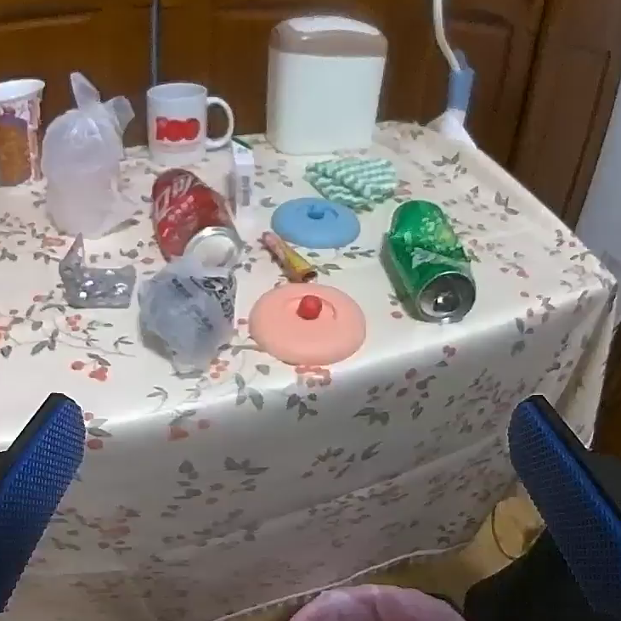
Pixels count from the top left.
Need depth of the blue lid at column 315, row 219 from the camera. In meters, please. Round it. 0.56 m
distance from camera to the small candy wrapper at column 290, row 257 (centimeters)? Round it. 48 cm
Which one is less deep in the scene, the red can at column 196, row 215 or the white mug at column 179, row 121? the red can
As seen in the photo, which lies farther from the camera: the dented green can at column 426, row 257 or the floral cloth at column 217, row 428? the dented green can
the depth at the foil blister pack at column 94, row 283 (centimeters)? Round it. 44 cm
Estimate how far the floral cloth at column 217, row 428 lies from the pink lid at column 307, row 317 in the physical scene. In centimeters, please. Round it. 11 cm
